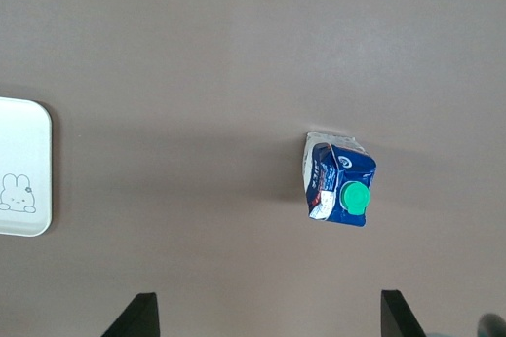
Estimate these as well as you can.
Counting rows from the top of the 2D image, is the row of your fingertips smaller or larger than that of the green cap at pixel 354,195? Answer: larger
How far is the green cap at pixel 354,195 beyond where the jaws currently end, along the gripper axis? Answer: 24.9 centimeters
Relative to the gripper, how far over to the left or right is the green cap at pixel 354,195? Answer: right by 7.8 centimeters
